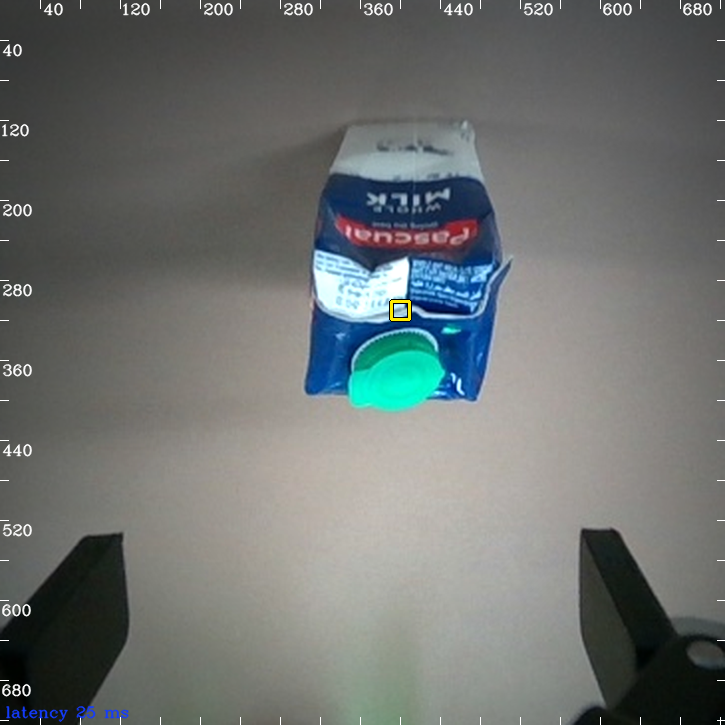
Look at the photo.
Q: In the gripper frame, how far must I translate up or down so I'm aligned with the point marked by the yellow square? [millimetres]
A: up by 30
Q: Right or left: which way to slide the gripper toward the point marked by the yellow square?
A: right
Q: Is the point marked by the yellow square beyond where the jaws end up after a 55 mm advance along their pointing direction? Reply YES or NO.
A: YES
